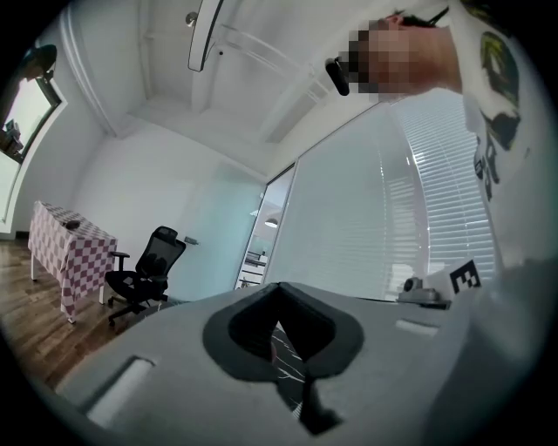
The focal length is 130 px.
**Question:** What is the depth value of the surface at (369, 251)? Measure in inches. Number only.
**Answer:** 21.3

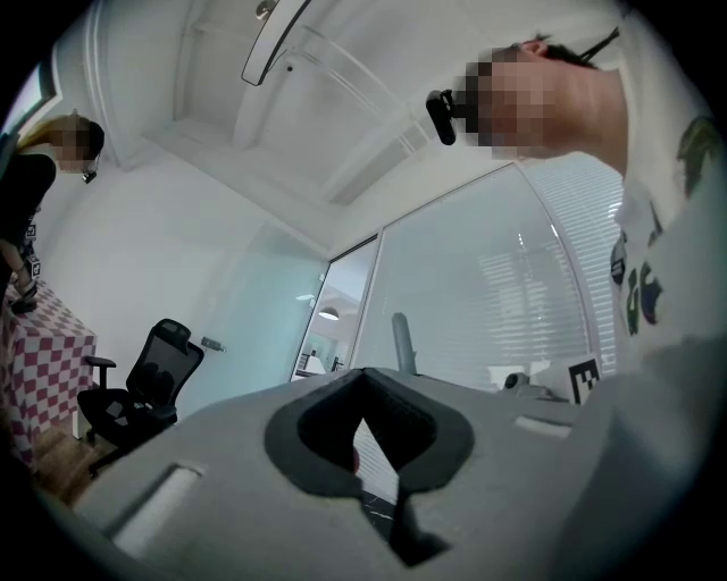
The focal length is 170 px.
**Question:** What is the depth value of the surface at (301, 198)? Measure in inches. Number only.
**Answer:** 86.0

